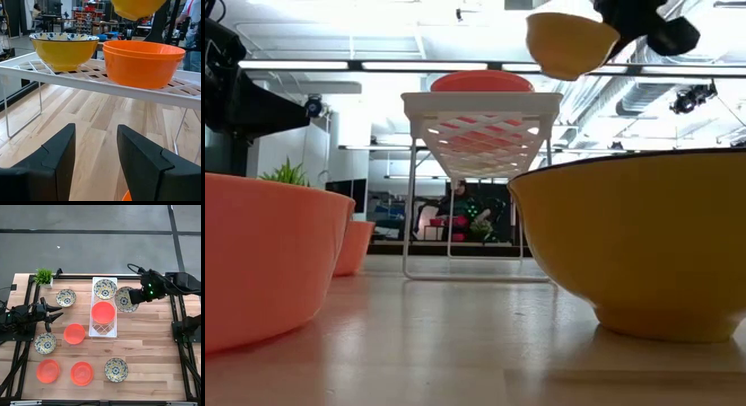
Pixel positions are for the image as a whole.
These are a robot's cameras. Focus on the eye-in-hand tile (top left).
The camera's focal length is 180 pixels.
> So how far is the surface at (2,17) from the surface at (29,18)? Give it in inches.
21.2 in
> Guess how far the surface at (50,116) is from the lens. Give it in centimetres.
45.3 cm
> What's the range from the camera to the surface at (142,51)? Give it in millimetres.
328 mm
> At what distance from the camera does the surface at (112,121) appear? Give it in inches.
18.1 in
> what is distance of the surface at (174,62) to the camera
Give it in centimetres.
25.0 cm
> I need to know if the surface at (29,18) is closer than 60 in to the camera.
No
